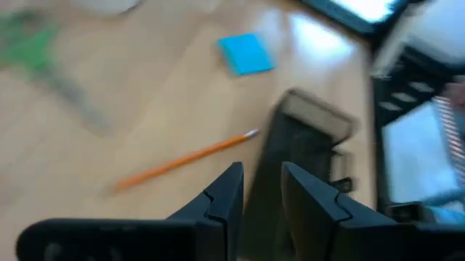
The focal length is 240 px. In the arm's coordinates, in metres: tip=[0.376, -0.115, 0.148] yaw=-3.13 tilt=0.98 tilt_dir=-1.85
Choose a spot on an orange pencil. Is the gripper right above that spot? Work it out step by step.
Orange pencil: at (133, 180)
Going straight down, the gripper lands at: (184, 230)
Gap right in the image: about -0.057 m
Gap up in the image: about 0.043 m
Image right, in the arm's axes = (cos(yaw), sin(yaw)) = (cos(-3.13), sin(-3.13)) = (-1.000, -0.012)
Image up, in the arm's axes = (-sin(yaw), cos(yaw)) = (0.012, -1.000)
Move = gap right * image right + gap up * image up = -0.057 * (-1.000, -0.012) + 0.043 * (0.012, -1.000) = (0.058, -0.042) m
New position = tip + move = (0.376, -0.115) + (0.058, -0.042) = (0.434, -0.157) m
Distance to move = sqrt(0.058^2 + (-0.042)^2) = 0.072 m
Lined up (within 0.02 m)? 0.072 >= 0.02, so no
